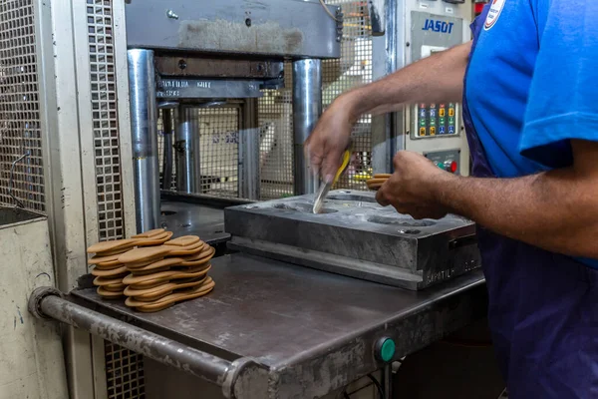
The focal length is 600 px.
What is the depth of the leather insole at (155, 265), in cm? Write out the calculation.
Opposite edges: (130, 273), (183, 260)
Real size ≈ 9.3 cm
Size in pixels = √((183 − 130)² + (273 − 260)²) = 55 px
Distance from the camera = focal length × real size / size in pixels = 600 × 9.3 / 55 = 101.5 cm
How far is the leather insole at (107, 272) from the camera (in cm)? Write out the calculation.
Opposite edges: (91, 272), (127, 270)
Real size ≈ 6.3 cm
Size in pixels = √((127 − 91)² + (272 − 270)²) = 36 px
Distance from the camera = focal length × real size / size in pixels = 600 × 6.3 / 36 = 105.0 cm
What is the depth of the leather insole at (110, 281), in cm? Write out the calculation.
Opposite edges: (93, 281), (122, 279)
Real size ≈ 5.4 cm
Size in pixels = √((122 − 93)² + (281 − 279)²) = 29 px
Distance from the camera = focal length × real size / size in pixels = 600 × 5.4 / 29 = 111.7 cm
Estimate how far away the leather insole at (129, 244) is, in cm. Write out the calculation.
Opposite edges: (87, 251), (172, 233)
Real size ≈ 15.9 cm
Size in pixels = √((172 − 87)² + (251 − 233)²) = 87 px
Distance from the camera = focal length × real size / size in pixels = 600 × 15.9 / 87 = 109.7 cm
